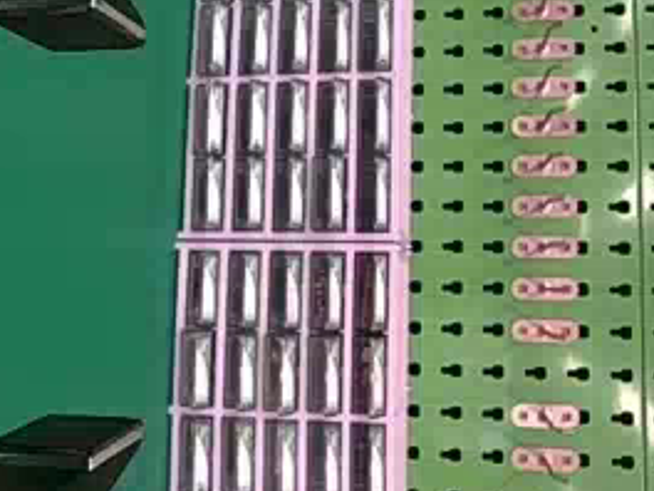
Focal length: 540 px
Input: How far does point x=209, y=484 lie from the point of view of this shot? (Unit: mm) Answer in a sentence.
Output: The camera is 529mm from point x=209, y=484.
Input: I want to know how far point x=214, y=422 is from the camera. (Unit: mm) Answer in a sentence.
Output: It's about 532mm away.
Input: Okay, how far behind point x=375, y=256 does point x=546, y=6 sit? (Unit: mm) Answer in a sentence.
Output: That's about 124mm.
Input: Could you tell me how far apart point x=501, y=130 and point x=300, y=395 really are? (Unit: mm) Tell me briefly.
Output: About 405mm.
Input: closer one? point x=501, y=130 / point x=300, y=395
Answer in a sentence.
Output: Point x=300, y=395 is nearer.
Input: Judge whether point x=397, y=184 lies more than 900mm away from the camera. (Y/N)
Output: N
